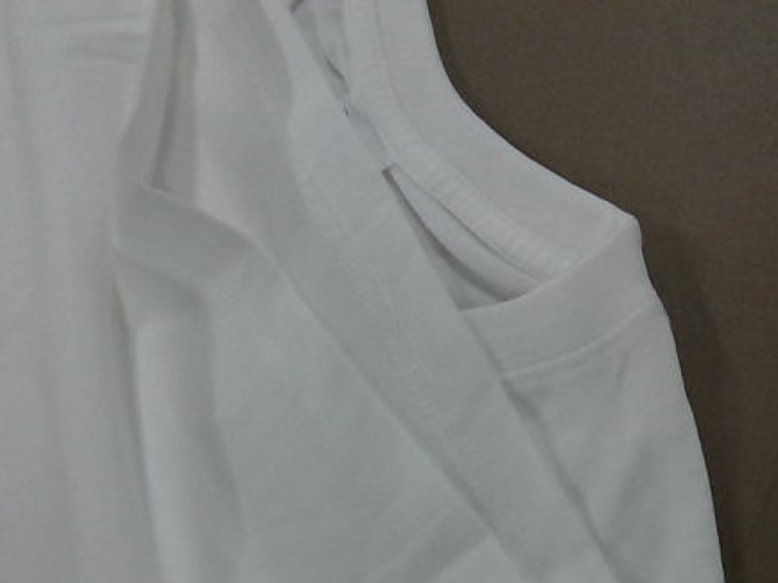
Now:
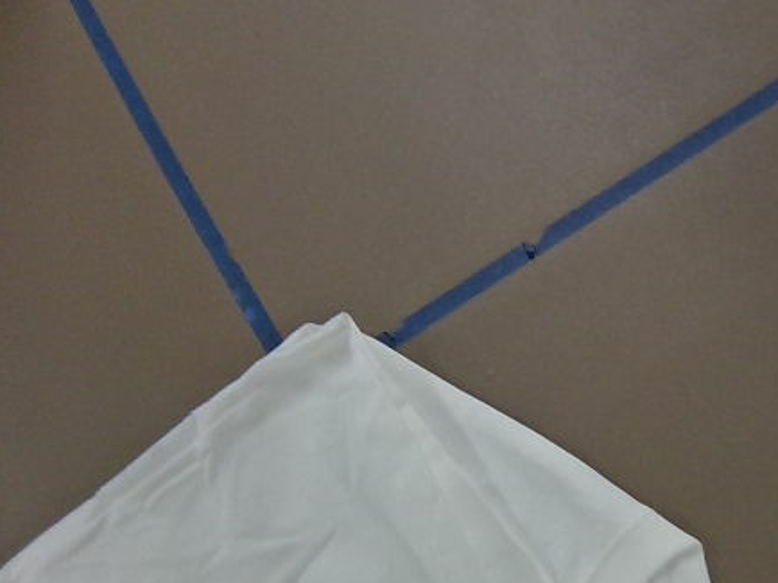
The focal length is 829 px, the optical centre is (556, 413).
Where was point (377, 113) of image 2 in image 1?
out of view
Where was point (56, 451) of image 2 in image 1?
out of view
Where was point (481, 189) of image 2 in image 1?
out of view
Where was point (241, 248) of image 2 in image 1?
out of view
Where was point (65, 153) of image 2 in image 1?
out of view
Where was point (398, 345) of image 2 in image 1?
out of view
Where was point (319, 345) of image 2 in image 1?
out of view
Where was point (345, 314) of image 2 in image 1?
out of view
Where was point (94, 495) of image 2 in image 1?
out of view
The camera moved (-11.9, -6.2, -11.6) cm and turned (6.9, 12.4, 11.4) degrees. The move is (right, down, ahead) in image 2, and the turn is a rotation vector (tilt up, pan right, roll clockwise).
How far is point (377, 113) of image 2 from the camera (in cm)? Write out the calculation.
In image 1: out of view, so can't triangulate
Depth ~ 41.3 cm
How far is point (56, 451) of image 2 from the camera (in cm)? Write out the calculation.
In image 1: out of view, so can't triangulate
Depth ~ 39.1 cm
